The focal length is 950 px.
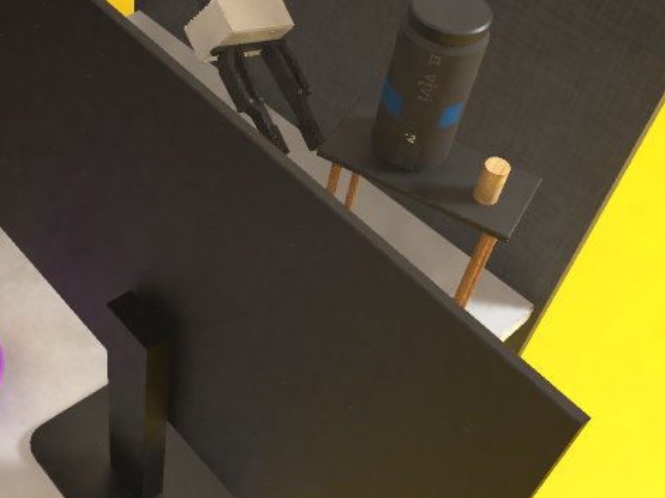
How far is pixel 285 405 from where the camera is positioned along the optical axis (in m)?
0.642

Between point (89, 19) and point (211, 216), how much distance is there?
0.150 meters

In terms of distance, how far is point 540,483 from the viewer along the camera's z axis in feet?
1.562

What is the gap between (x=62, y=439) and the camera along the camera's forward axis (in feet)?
3.100

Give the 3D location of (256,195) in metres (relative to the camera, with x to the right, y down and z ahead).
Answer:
(-0.044, -0.031, 0.547)

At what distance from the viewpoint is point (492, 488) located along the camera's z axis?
1.668 ft

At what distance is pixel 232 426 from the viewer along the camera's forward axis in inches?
28.61

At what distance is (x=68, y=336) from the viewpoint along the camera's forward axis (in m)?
1.039

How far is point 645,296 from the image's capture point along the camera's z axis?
90.22 inches

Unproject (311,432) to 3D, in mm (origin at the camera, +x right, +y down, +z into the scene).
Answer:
(-14, 122, 632)

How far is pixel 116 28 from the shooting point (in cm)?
57.9

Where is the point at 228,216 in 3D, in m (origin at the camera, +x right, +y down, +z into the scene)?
(-0.065, -0.020, 0.583)

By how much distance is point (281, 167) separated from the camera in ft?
1.690
